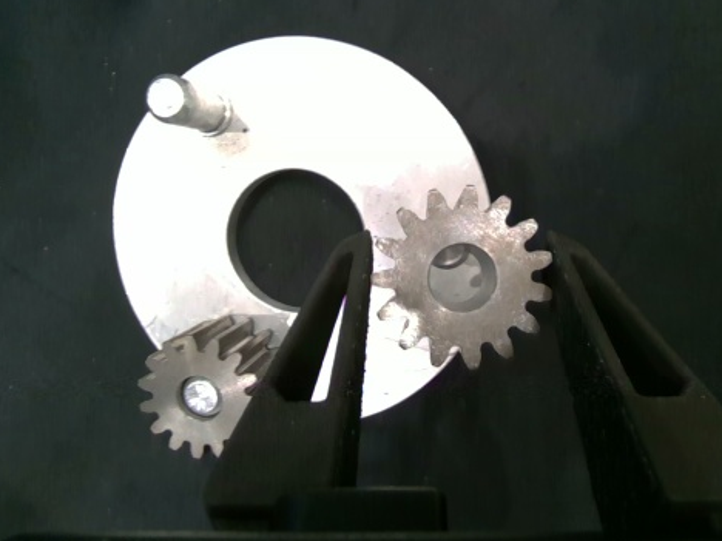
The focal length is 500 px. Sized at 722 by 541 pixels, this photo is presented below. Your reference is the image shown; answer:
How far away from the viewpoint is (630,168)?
159 millimetres

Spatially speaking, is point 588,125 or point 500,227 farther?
point 588,125

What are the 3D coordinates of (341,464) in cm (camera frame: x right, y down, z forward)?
(-0.3, 2.7, 7.1)

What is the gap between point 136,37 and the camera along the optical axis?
18.6 cm

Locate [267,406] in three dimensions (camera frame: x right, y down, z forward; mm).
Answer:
(-14, 20, 77)

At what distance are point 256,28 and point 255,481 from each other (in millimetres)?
158

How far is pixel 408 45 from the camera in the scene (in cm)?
16.8

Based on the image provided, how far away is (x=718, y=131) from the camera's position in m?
0.152

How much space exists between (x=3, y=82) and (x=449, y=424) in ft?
0.690

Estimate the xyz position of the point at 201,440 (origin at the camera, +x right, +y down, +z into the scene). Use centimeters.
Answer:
(-5.1, 5.5, 16.8)

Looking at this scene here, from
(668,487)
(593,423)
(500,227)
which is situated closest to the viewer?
(668,487)

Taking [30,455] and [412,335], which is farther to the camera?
[30,455]

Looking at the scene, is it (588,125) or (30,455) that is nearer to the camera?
(588,125)

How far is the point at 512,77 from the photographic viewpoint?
0.533 feet

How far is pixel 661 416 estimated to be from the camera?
0.068 m

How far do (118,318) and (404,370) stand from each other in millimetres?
115

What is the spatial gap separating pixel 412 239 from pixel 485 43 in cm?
9.1

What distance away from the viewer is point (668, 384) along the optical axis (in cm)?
7.7

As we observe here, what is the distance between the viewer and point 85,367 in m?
0.213

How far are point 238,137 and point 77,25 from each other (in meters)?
0.074

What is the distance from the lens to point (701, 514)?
59mm

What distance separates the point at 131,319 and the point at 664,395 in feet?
0.619

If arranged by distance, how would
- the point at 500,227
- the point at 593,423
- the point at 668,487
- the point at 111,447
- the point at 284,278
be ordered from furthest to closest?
the point at 111,447 → the point at 284,278 → the point at 500,227 → the point at 593,423 → the point at 668,487
